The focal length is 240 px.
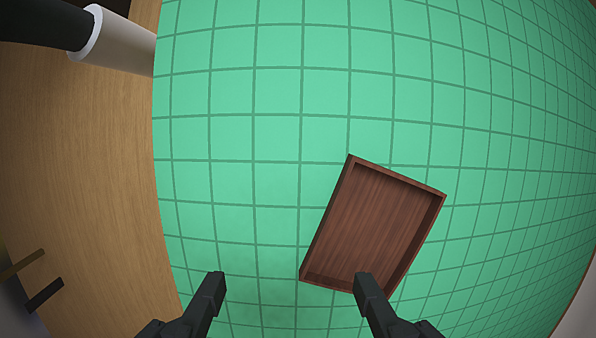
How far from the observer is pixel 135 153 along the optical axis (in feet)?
3.700

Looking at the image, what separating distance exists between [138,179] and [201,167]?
3.991 ft

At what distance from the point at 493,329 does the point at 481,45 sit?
0.570 meters

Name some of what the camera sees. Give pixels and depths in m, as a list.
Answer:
- tray [370,227]: 0.262 m

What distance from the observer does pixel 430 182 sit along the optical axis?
253 millimetres

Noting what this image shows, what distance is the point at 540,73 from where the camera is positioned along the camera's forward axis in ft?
0.710

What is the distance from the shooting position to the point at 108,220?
122.0cm

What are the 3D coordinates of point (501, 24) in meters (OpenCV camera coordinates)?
(0.292, -0.206, 0.207)

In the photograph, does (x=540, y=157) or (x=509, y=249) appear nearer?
(x=540, y=157)

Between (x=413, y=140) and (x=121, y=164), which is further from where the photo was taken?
(x=121, y=164)

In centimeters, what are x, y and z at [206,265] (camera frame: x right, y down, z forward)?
(-12.0, 12.7, 27.9)

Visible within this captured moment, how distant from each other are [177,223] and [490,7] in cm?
52.3

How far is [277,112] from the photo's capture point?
24.1 centimetres

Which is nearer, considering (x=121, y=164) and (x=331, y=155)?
(x=331, y=155)

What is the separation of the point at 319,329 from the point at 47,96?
2.267 m

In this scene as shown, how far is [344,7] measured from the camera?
0.216 meters

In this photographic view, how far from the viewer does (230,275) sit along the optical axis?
28.1 cm

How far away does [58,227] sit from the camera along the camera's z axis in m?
1.261
